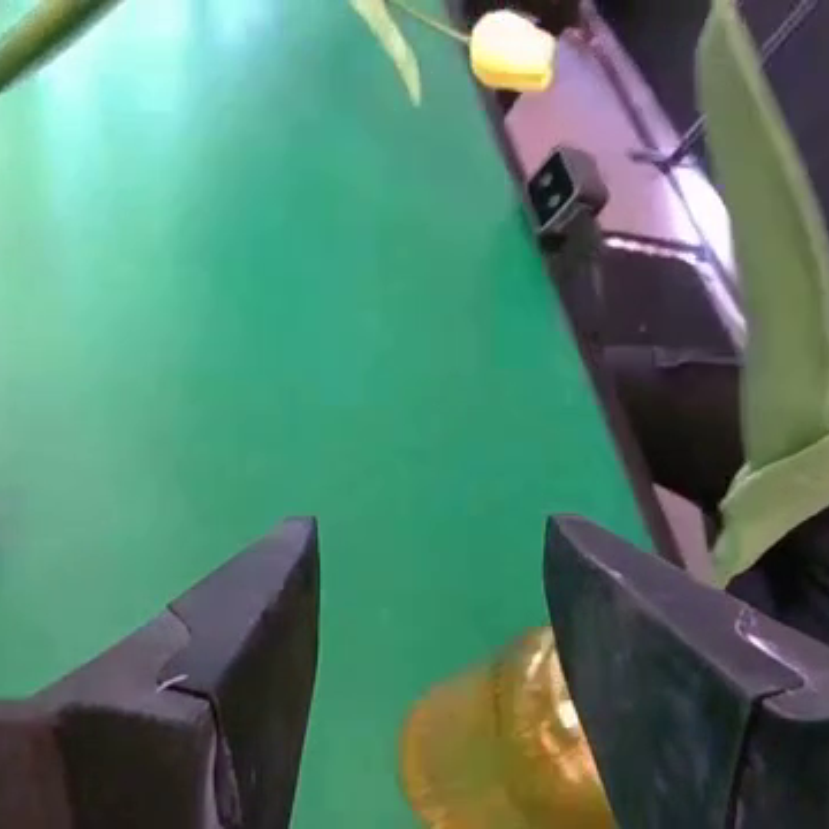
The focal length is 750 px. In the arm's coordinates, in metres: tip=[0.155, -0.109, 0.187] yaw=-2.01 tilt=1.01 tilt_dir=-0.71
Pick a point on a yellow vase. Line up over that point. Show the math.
Yellow vase: at (507, 738)
Where the gripper would land: (173, 770)
Offset right in the picture ≈ 0.091 m
Offset up in the picture ≈ 0.005 m
Picture right, in the arm's axes = (cos(yaw), sin(yaw)) = (cos(-2.01), sin(-2.01)) = (-0.425, -0.905)
Picture up, in the arm's axes = (-sin(yaw), cos(yaw)) = (0.905, -0.425)
Move = offset right * picture right + offset up * picture up = 0.091 * (-0.425, -0.905) + 0.005 * (0.905, -0.425) = (-0.034, -0.084) m
Goal = tip + move = (0.155, -0.109) + (-0.034, -0.084) = (0.121, -0.193) m
Distance to move = sqrt((-0.034)^2 + (-0.084)^2) = 0.091 m
Lined up before the move (within 0.02 m)? 0.091 >= 0.02, so no
